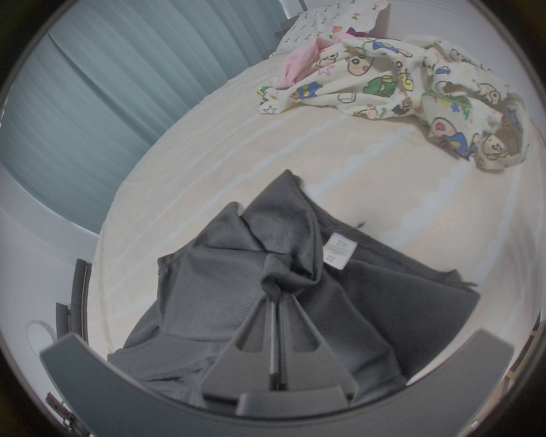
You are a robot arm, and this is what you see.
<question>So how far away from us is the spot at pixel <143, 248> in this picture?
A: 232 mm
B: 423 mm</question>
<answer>A</answer>
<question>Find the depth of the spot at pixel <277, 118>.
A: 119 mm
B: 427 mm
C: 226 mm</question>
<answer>C</answer>
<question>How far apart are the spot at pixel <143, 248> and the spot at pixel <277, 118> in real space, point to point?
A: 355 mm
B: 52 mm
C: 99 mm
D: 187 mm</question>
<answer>A</answer>
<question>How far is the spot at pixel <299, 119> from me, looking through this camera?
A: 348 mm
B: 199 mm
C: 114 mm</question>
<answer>B</answer>
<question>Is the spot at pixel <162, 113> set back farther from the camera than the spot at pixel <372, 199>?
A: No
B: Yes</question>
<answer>B</answer>
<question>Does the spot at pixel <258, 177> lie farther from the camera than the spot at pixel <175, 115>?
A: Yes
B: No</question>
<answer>B</answer>
